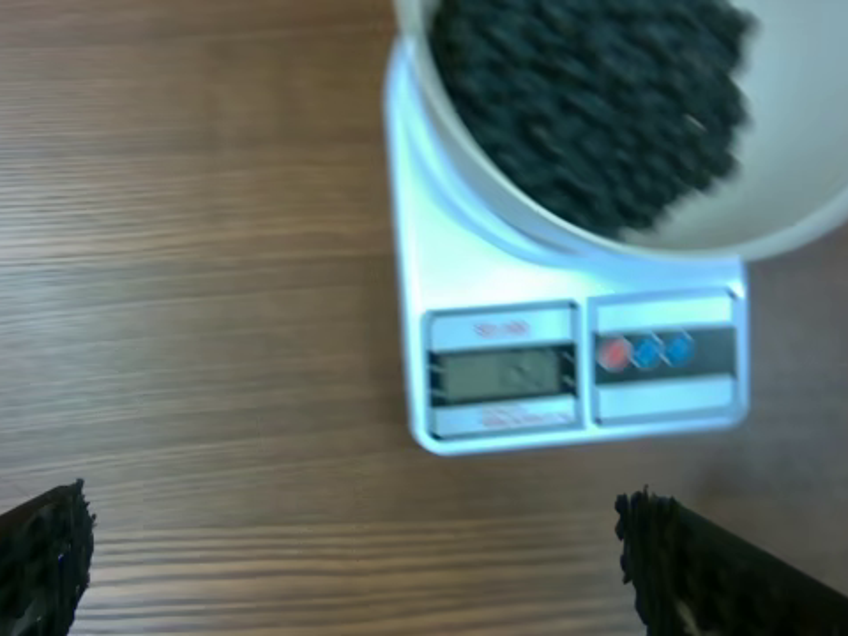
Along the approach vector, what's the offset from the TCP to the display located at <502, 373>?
about 140 mm

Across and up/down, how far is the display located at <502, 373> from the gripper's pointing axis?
57 mm to the right, 57 mm down

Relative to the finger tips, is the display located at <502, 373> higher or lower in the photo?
higher

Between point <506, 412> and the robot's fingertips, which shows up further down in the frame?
the robot's fingertips

